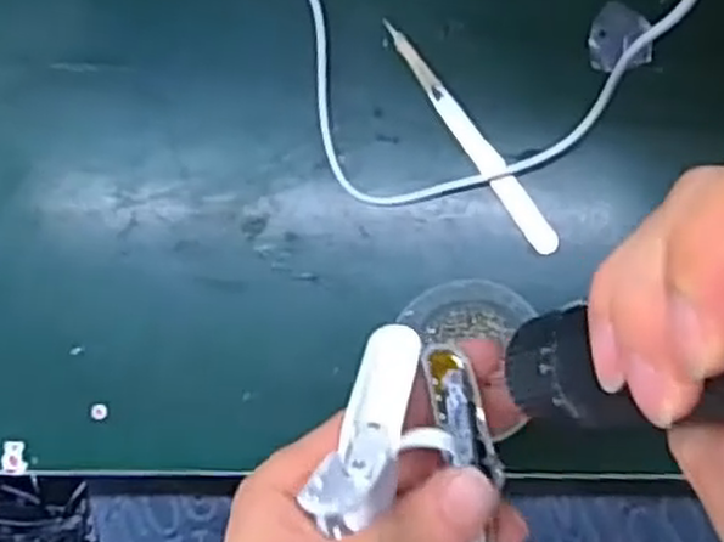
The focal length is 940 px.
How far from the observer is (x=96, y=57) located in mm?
458

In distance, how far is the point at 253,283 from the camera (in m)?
0.43

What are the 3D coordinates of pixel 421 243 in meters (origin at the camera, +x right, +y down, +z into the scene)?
(0.028, -0.012, 0.422)

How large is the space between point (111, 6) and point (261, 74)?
7.8 centimetres

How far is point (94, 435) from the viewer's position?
43.6cm

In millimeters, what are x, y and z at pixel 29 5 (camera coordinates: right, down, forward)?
(-150, -122, 461)

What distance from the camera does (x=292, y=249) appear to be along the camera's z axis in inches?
16.88

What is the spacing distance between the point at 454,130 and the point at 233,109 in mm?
102

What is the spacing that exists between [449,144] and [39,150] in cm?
18.7

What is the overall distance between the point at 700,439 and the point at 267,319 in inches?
9.62

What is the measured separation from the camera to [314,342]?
16.55 inches

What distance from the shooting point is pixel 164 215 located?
1.452 feet

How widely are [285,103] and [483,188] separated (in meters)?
0.10

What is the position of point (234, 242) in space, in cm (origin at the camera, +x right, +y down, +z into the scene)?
(-5.5, -1.3, 43.5)

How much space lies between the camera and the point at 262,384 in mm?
428

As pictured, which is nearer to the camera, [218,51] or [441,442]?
[441,442]

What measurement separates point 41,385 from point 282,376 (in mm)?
106

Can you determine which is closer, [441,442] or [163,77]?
[441,442]

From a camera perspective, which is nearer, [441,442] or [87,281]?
[441,442]

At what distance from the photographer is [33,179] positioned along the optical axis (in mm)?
456

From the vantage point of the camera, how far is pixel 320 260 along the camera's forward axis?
0.43 metres
